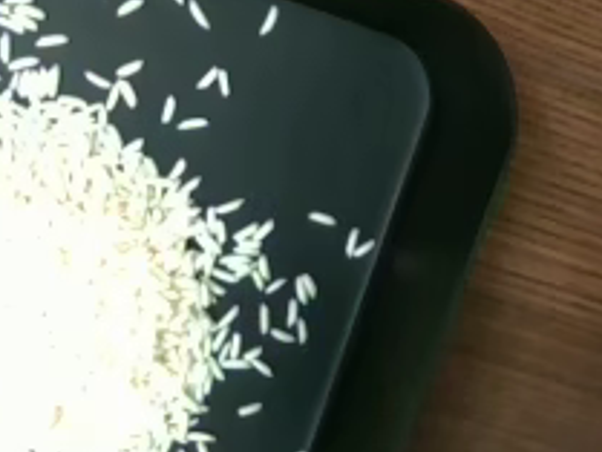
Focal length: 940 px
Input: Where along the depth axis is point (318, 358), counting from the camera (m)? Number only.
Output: 0.225
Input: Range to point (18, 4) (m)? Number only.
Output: 0.204
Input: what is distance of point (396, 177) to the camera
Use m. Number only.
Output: 0.215
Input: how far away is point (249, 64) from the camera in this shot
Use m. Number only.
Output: 0.208
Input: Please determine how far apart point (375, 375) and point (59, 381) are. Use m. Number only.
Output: 0.074
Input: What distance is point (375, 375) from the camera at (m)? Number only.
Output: 0.224
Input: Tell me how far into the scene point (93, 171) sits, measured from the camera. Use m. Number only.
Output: 0.213
